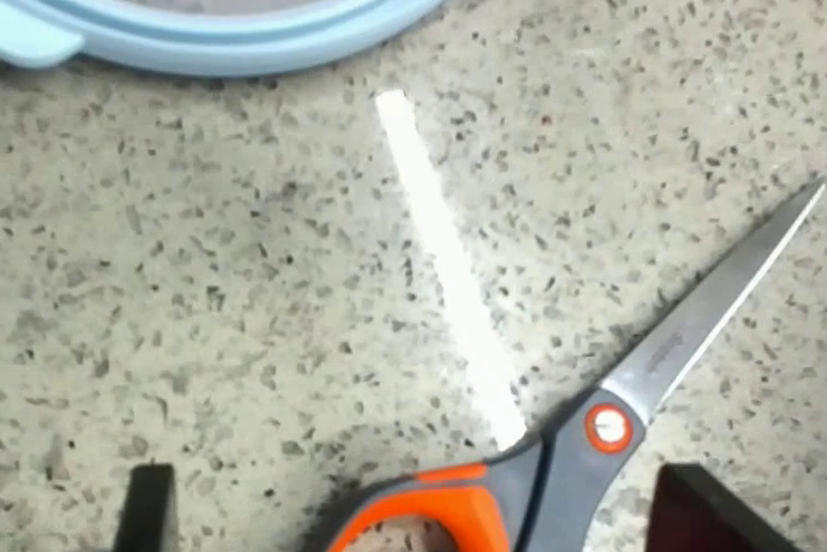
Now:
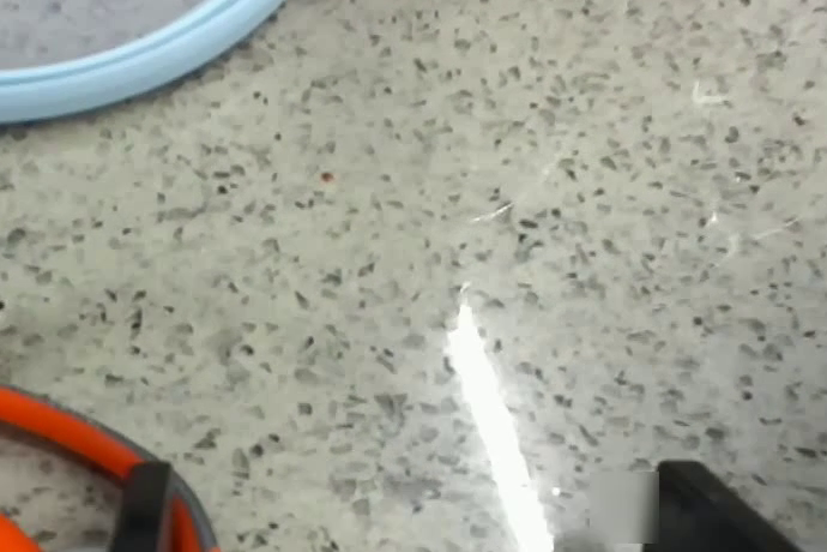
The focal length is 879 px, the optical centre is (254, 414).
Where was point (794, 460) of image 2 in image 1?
out of view
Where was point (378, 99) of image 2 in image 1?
[579, 38]
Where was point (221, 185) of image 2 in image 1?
[458, 132]
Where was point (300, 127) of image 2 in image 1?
[517, 70]
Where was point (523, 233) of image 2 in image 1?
[709, 170]
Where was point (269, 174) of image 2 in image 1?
[497, 119]
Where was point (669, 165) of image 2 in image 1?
[818, 101]
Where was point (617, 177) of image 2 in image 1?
[779, 114]
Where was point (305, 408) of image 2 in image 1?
[555, 342]
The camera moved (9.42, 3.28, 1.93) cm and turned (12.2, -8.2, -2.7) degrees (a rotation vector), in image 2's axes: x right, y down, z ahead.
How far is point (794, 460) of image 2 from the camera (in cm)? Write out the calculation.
In image 1: out of view, so can't triangulate
Depth by eye ≈ 18.6 cm
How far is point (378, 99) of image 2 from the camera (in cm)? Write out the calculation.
In image 1: (579, 38)
Lens distortion: small
Corrected for the turn = (579, 38) rotated by (-12.2, 8.2, 2.7) degrees = (718, 245)
Disparity in x = 718 - 378 = 340 px
Pixels from centre = 718 - 254 = 464 px
Depth = (focal length · move right - pixels from centre · move ahead) / disparity = (879 · 9.42 - 464 · 1.93) / 340 = (8280.18 - 895.52) / 340 = 7384.66 / 340 = 21.7 cm
